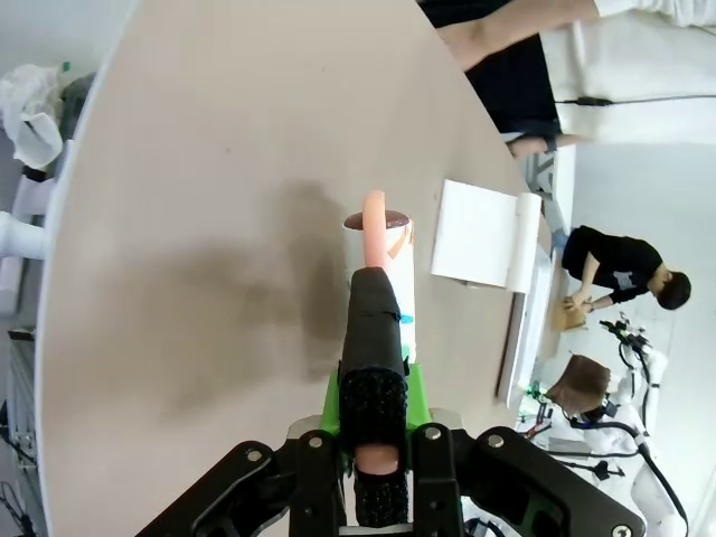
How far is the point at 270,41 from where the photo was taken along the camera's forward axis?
0.652 ft

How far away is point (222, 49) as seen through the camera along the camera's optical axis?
0.573 feet

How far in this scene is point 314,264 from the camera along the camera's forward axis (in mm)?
265

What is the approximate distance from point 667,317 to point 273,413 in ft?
13.612

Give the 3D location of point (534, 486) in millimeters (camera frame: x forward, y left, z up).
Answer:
(86, -42, -49)

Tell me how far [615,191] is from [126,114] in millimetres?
4351

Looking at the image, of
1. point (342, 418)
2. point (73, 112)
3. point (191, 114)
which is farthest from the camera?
point (73, 112)

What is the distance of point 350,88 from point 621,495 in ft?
13.688

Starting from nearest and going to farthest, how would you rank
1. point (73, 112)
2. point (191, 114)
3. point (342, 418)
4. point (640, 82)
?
point (342, 418) < point (191, 114) < point (640, 82) < point (73, 112)

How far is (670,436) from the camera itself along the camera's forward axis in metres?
2.928

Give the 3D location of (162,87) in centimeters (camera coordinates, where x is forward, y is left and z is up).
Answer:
(15.5, 9.4, 9.3)

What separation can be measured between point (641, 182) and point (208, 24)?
168.50 inches

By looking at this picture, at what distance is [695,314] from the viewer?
116.19 inches

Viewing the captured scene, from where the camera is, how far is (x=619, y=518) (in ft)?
0.222

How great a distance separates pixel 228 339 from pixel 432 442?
147mm

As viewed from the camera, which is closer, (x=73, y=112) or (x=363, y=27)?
(x=363, y=27)

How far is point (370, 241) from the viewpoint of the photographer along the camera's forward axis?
0.660 ft

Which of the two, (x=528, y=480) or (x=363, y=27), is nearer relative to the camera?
(x=528, y=480)

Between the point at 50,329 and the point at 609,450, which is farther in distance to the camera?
the point at 609,450

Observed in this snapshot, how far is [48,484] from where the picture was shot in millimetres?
128

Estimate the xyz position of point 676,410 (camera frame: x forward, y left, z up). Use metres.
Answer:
(2.943, -2.970, -1.153)

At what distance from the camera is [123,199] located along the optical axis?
0.152 metres

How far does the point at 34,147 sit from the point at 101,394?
2.288ft
